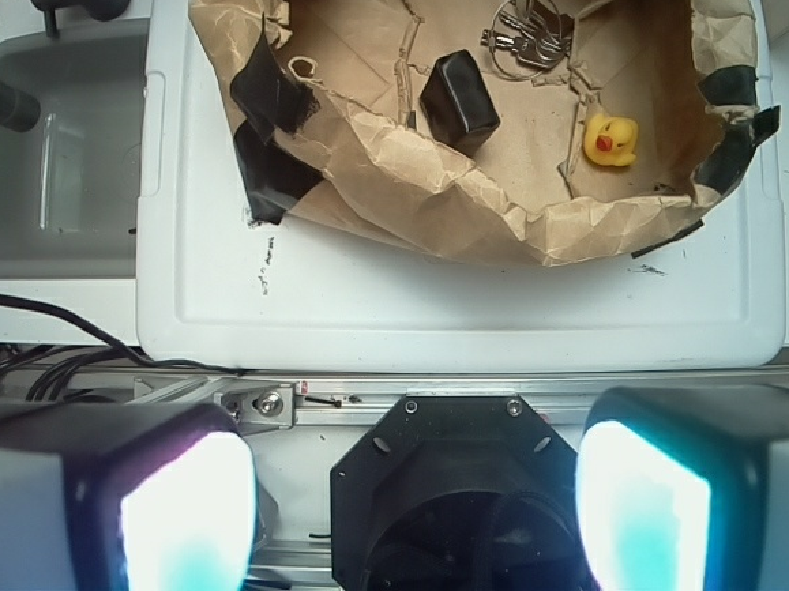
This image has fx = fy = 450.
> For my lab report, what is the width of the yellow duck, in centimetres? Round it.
3
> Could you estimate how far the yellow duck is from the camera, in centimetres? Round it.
26
